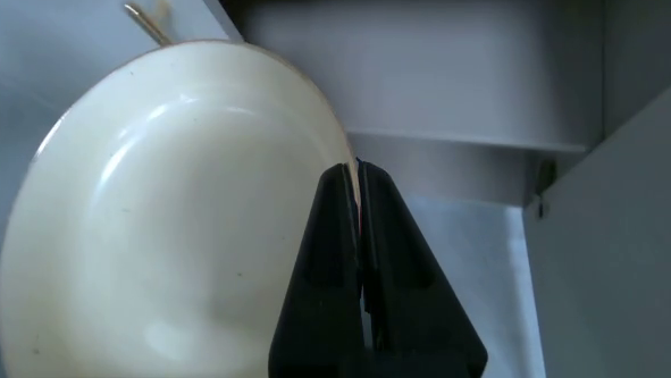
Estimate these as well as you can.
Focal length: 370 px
- Please compute the straight-line distance between the surface at (577, 199) and the surface at (484, 156).
- About 33.2 centimetres
- Which has the larger depth value, the surface at (484, 156) or the surface at (296, 15)?
- The surface at (484, 156)
- distance from camera to the surface at (494, 345)?
- About 77.5 centimetres
- Estimate the depth separation of the surface at (577, 199) relative to the surface at (646, 122).
- About 14.5 centimetres
- depth check: the surface at (85, 49) beyond the surface at (521, 31)?
- No
